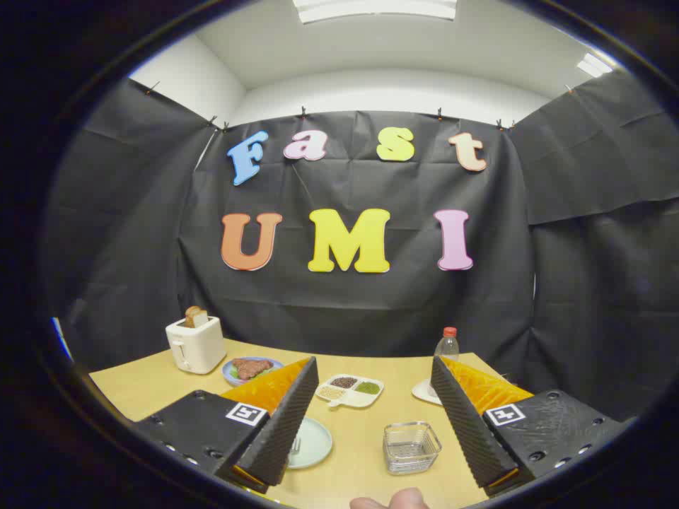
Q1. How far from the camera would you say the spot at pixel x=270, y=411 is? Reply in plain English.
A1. Estimated at 0.074 m.

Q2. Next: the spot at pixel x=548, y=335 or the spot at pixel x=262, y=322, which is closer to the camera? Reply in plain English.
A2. The spot at pixel x=548, y=335 is nearer.

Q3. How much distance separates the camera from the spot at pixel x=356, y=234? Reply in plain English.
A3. The depth is 0.973 m.

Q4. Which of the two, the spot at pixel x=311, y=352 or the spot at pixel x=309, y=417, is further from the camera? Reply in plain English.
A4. The spot at pixel x=311, y=352, I'd say.

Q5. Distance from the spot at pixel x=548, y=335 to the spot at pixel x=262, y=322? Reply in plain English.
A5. That's roughly 1.241 m.

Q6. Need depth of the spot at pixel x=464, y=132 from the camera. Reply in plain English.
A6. Somewhere near 1.037 m.

